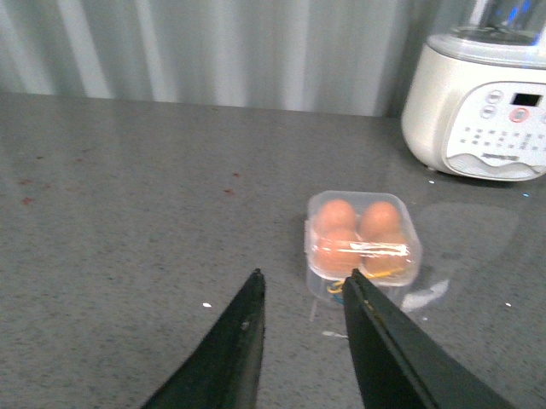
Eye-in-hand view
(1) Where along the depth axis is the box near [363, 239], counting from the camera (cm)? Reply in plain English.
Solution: The z-distance from the camera to the box near [363, 239] is 30.9cm.
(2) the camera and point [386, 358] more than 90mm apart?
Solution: no
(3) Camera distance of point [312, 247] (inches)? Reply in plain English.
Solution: Point [312, 247] sits 12.2in from the camera.
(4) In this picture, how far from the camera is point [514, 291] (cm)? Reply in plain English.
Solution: Point [514, 291] lies at roughly 33.6cm from the camera.
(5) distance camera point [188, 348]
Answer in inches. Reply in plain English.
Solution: Measured from the camera, point [188, 348] is 10.8in away.
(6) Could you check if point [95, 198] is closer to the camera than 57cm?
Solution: yes
